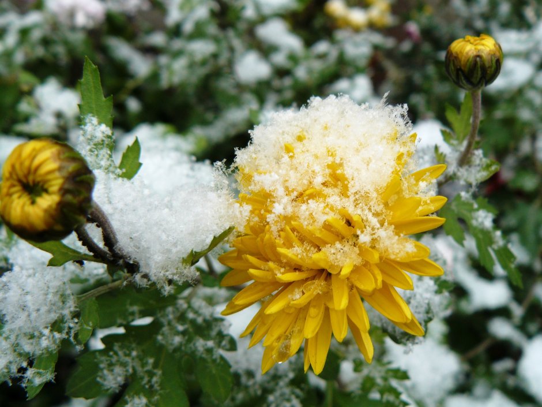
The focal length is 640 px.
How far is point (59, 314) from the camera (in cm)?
13.4
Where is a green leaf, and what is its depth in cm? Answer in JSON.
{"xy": [480, 235], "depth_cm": 15.7}
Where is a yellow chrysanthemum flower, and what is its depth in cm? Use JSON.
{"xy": [330, 228], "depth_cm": 12.6}
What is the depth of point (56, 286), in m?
0.136
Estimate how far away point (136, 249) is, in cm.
13.4
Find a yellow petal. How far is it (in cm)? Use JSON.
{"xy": [320, 345], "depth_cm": 12.6}
